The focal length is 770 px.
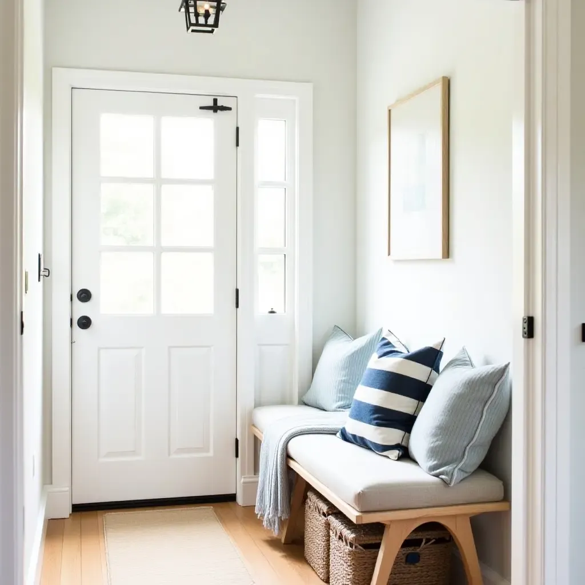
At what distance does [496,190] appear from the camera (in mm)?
2701

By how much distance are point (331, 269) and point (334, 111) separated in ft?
2.77

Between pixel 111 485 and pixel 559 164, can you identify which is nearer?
pixel 559 164

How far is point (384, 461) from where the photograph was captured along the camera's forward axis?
2.71 m

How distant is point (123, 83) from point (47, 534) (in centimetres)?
217

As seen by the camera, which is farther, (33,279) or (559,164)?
(33,279)

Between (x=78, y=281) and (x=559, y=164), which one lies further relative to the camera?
(x=78, y=281)

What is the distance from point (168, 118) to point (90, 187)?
1.75ft

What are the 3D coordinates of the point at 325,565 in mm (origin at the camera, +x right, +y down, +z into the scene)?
(126, 1046, 2936)

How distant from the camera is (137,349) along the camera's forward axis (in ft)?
12.7

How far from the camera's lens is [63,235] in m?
3.72

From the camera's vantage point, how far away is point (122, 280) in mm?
3850

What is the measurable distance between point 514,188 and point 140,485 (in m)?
2.49

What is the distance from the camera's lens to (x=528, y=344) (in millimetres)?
2256

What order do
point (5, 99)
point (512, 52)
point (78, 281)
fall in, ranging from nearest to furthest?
point (5, 99) → point (512, 52) → point (78, 281)

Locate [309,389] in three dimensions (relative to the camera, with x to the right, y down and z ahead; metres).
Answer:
(0.09, 0.50, 3.96)

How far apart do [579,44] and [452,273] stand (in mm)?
1068

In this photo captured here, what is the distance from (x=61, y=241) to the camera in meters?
3.71

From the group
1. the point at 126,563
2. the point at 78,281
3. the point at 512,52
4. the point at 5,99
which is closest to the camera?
the point at 5,99

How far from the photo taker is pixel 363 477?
8.28ft

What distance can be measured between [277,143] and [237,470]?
5.66 feet

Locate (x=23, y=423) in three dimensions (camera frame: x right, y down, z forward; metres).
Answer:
(-0.71, 0.35, 2.02)

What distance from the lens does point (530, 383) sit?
2248mm
